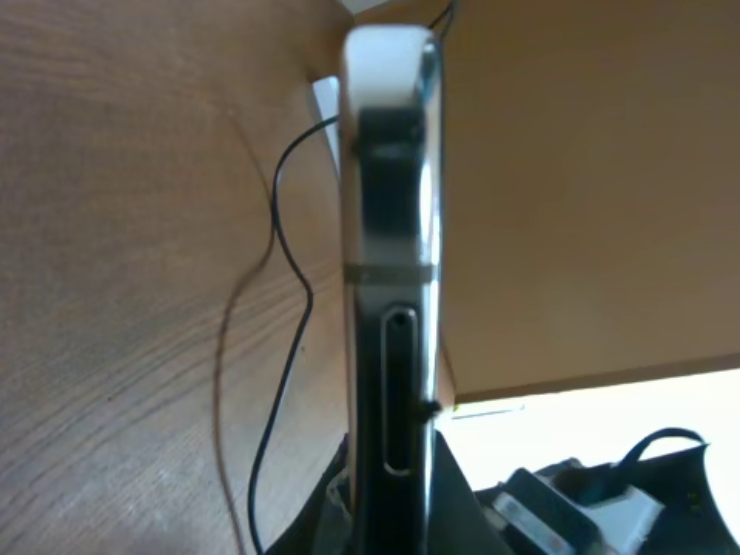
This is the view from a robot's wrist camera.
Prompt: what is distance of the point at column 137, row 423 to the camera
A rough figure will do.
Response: 24 centimeters

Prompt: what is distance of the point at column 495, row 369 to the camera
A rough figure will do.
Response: 100 centimeters

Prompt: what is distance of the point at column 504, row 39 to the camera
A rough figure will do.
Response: 84 centimeters

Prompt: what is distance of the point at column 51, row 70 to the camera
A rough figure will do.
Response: 25 centimeters

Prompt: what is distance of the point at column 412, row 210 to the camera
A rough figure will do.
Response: 5 centimeters

